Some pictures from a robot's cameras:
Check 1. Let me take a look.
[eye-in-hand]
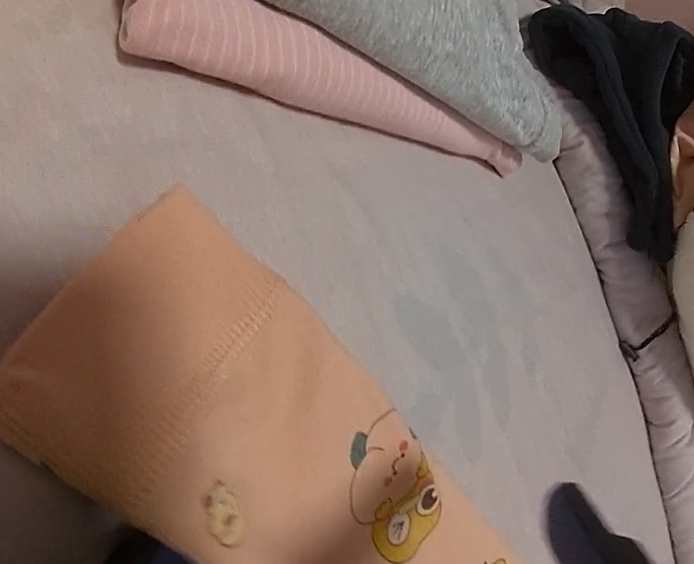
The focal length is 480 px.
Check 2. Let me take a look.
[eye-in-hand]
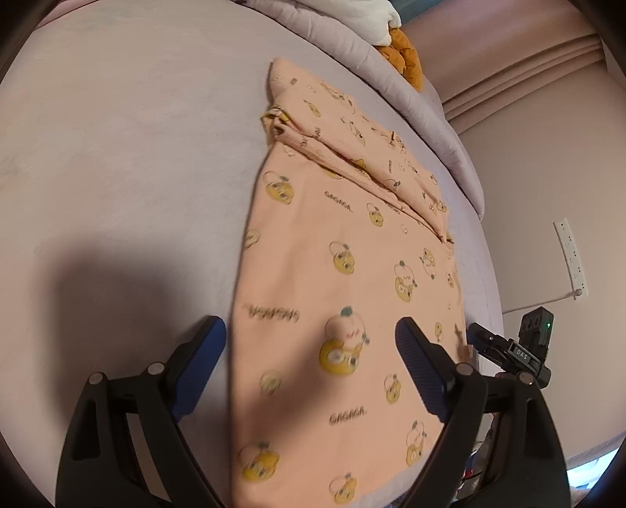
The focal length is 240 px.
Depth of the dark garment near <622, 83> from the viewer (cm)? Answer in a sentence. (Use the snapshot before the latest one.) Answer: From the lens, the dark garment near <622, 83> is about 36.5 cm away.
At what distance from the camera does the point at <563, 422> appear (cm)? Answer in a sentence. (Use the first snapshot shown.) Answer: Seen from the camera, the point at <563, 422> lies at a depth of 26.1 cm.
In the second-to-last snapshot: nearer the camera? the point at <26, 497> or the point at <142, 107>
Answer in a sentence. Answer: Looking at the point at <26, 497> and the point at <142, 107>, the camera sits closer to the point at <26, 497>.
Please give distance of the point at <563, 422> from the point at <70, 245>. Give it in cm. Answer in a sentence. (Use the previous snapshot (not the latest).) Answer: The 3D distance between the point at <563, 422> and the point at <70, 245> comes to 26.9 cm.
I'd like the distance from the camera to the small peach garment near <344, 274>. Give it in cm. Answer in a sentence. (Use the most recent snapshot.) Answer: From the lens, the small peach garment near <344, 274> is about 17.9 cm away.
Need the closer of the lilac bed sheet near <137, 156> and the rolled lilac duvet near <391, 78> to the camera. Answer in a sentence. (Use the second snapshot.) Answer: Of the lilac bed sheet near <137, 156> and the rolled lilac duvet near <391, 78>, the camera is closer to the lilac bed sheet.
